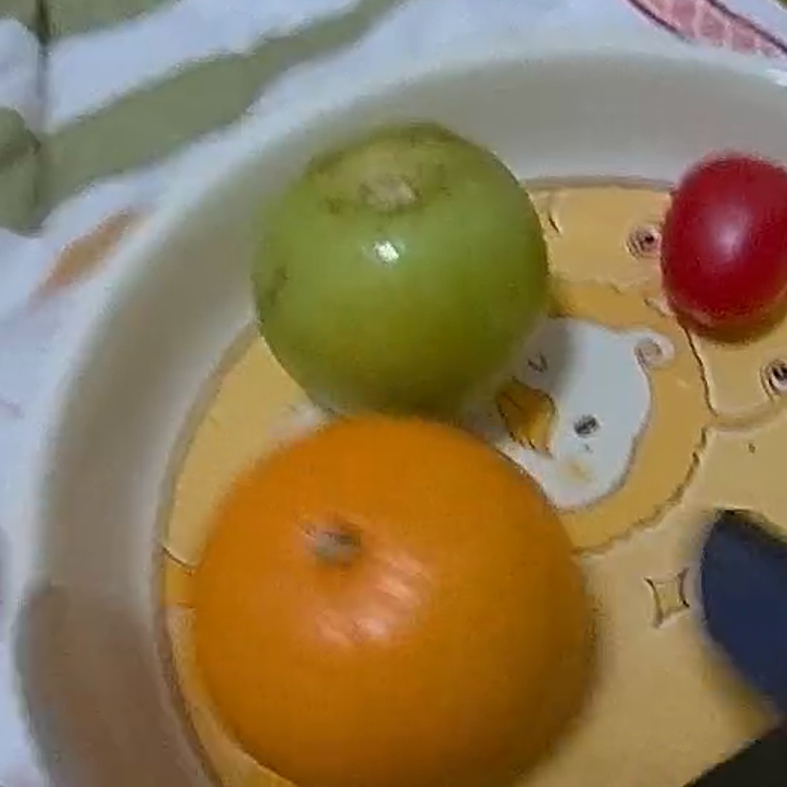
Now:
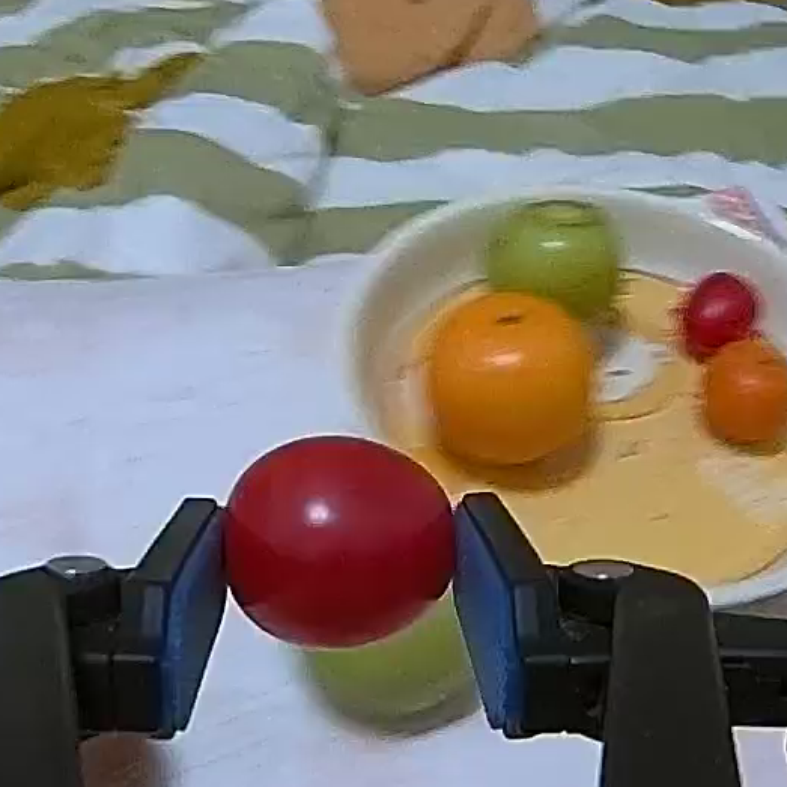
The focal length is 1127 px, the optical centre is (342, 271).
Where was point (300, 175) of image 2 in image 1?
[10, 96]
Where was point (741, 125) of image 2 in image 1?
out of view
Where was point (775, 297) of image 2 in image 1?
out of view
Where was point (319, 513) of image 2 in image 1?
out of view
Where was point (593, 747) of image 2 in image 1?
out of view
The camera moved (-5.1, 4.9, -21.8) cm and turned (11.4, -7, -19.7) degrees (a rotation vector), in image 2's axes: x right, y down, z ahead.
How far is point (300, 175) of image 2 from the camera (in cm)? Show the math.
In image 1: (10, 96)
Lens distortion: too large to triangulate
Depth by eye ≈ 81.1 cm
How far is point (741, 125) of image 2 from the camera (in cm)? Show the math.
In image 1: out of view, so can't triangulate
Depth by eye ≈ 88.5 cm
